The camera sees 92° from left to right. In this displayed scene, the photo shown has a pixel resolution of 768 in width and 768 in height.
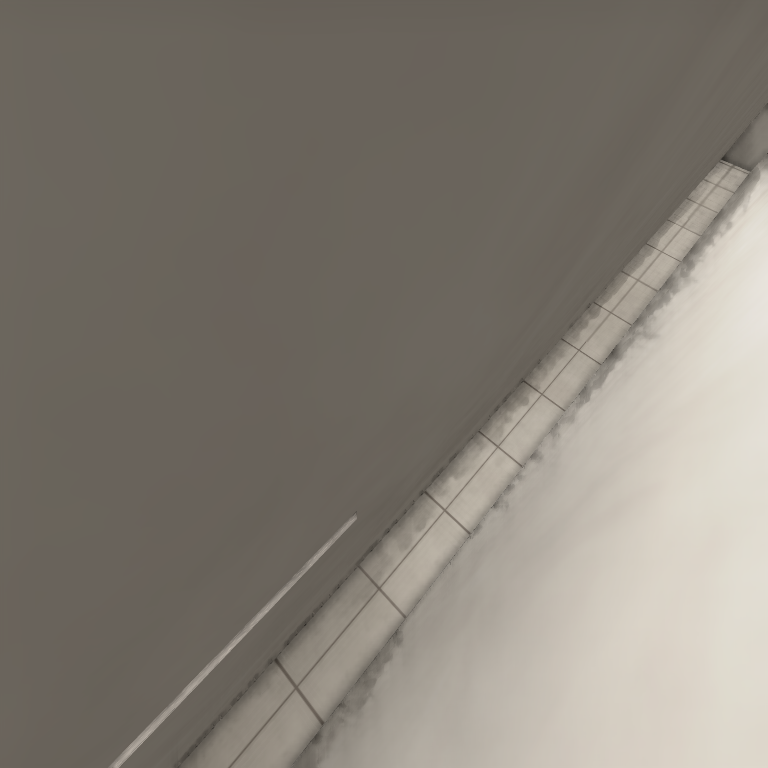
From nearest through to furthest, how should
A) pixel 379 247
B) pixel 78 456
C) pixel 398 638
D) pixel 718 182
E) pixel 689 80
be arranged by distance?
pixel 78 456 → pixel 379 247 → pixel 689 80 → pixel 398 638 → pixel 718 182

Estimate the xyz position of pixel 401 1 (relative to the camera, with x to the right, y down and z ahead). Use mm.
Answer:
(4, -82, 78)

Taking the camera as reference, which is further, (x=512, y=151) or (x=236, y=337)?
(x=512, y=151)

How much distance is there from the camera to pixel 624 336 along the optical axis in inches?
70.50

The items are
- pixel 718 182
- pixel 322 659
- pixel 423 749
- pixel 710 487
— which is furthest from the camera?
pixel 718 182

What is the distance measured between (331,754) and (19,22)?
1.015 m

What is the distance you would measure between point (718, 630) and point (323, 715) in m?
1.229

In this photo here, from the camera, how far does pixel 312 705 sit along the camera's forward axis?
1.053 metres

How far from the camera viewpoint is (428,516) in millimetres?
1339

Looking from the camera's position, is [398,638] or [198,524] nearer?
[198,524]

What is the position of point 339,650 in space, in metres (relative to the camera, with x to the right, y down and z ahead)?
(-0.137, 0.818, 1.122)

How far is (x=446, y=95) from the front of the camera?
10.7cm

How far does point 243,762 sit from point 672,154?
1652 millimetres

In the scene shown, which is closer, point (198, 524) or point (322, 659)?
point (198, 524)

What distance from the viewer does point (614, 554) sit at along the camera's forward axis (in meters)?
0.344

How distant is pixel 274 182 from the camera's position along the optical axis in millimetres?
83

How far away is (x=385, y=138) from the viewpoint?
10.0 cm

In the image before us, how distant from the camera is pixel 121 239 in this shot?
67 millimetres

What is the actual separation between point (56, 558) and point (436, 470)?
108.9 centimetres

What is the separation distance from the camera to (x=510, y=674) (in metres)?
0.346

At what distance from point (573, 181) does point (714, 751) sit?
315 millimetres

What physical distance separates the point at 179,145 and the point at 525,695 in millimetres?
410

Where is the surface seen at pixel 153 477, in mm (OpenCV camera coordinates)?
(-74, 30, 118)
